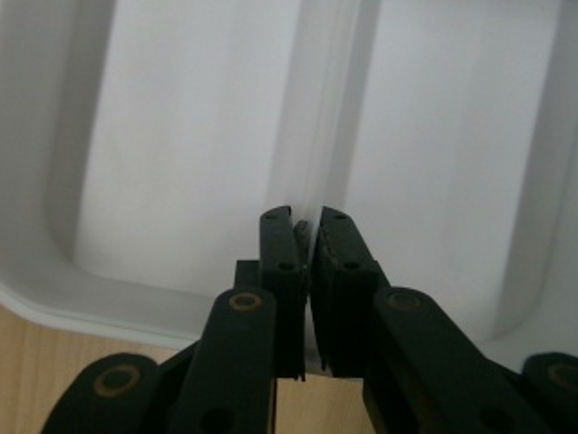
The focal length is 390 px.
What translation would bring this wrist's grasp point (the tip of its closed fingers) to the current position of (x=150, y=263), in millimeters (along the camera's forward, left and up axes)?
(82, 72, -16)

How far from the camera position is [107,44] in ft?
0.631

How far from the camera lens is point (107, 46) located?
0.192 meters

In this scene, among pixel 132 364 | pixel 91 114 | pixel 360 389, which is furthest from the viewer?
pixel 360 389

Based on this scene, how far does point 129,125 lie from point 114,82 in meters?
0.023

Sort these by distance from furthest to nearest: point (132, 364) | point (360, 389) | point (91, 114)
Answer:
point (360, 389)
point (91, 114)
point (132, 364)

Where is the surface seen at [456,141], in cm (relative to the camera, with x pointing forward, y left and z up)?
(21.0, -8.7, 3.9)

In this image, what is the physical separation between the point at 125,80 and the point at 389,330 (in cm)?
18.5

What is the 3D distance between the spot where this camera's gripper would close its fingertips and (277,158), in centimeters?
9.1

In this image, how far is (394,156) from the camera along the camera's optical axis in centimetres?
20.8

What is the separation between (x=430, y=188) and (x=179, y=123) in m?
0.134

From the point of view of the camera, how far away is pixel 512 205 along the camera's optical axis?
0.213m

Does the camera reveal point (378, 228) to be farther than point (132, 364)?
Yes

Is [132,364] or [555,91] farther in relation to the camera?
[555,91]

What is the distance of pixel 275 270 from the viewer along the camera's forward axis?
0.080 metres

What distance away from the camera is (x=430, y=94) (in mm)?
208

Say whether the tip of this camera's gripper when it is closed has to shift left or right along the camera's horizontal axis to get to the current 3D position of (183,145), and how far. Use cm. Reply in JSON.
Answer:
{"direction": "left", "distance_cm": 5.6}

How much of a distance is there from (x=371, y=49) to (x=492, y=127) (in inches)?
2.96

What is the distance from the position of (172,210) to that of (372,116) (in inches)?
4.49

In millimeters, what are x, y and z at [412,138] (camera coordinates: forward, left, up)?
(209, -64, 41)

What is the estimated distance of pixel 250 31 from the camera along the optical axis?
197 mm

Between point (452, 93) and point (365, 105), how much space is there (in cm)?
4.6

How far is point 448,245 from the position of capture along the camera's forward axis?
0.211 m

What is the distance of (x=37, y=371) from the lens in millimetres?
236

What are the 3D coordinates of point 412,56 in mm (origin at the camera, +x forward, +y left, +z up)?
(207, -64, 83)

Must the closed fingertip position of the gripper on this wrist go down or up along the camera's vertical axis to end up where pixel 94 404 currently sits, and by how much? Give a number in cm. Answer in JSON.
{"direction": "down", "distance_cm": 1.8}

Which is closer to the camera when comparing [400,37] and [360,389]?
[400,37]
